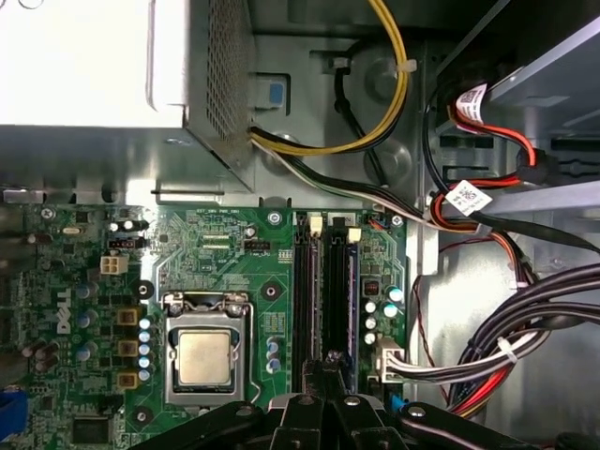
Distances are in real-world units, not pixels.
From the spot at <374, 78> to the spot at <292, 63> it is 2 in.
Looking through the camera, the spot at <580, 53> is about 5 in away.
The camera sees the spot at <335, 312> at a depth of 8 in.
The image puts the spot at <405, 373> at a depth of 7 in.
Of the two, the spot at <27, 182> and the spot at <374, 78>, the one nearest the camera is the spot at <27, 182>.
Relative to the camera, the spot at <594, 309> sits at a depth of 6 in.
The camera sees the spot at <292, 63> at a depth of 9 in.
